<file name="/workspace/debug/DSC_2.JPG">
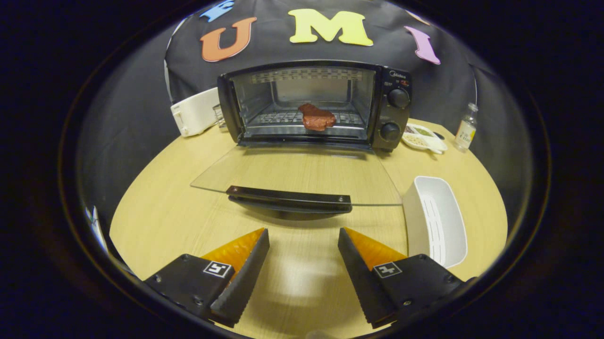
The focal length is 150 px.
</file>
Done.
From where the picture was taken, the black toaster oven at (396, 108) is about 19.7 cm away.
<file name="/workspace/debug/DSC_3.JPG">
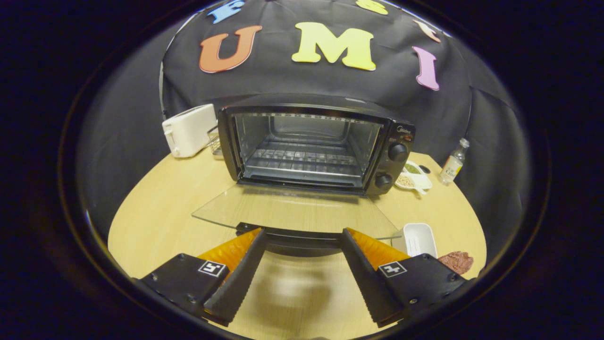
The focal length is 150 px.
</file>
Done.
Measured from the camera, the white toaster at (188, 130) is 35.3 cm away.
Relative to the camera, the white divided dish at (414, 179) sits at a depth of 36.3 cm.
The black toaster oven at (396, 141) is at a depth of 21.6 cm.
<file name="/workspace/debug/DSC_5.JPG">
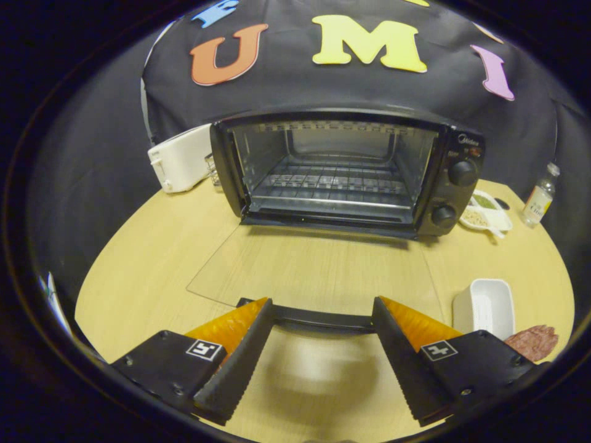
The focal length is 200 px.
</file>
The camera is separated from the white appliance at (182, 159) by 42.0 cm.
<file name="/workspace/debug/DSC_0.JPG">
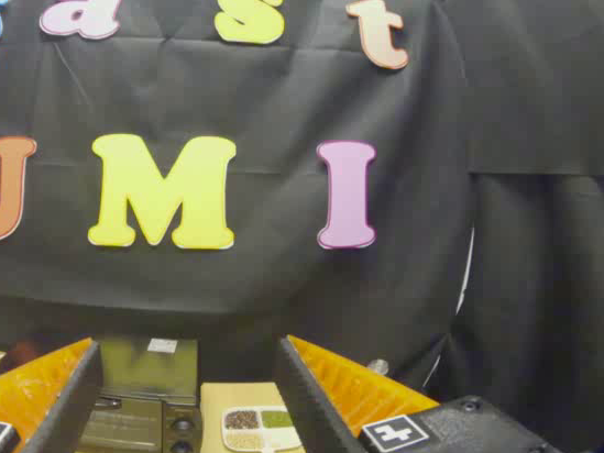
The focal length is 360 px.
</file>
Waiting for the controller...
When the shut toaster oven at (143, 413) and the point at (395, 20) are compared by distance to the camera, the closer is the shut toaster oven at (143, 413).
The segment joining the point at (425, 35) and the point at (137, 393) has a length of 121.1 cm.
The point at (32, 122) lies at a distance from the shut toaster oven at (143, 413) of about 79.9 cm.
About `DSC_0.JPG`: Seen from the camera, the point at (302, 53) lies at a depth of 84.4 cm.
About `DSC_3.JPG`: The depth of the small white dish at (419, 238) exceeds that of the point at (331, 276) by 3.2 cm.
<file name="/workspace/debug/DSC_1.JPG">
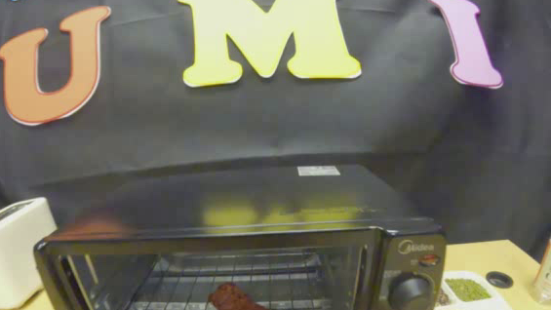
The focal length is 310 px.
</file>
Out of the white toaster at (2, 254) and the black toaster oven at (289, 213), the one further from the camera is the white toaster.
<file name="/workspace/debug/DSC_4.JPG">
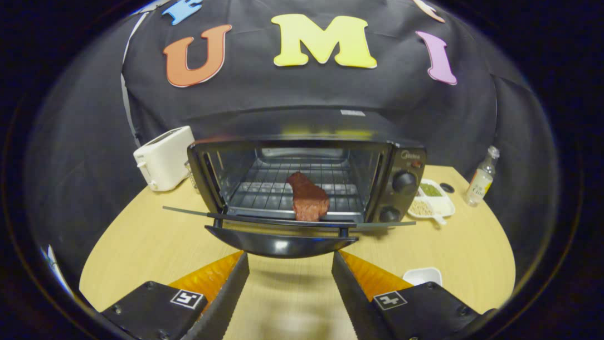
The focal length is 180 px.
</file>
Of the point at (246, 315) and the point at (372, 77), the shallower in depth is the point at (246, 315).
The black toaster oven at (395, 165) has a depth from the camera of 20.9 cm.
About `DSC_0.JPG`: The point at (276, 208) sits 85.0 cm from the camera.
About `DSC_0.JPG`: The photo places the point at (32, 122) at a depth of 65.0 cm.
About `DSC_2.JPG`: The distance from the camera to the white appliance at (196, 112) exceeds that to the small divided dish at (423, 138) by 5.7 cm.
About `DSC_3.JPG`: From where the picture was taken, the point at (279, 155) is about 35.4 cm away.
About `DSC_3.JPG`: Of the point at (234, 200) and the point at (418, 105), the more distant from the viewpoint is the point at (418, 105).
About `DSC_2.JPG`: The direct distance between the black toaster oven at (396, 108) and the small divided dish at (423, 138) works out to 20.6 cm.
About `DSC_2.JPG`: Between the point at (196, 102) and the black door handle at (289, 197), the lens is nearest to the black door handle at (289, 197).
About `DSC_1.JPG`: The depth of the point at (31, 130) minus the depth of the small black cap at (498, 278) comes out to 17.8 cm.
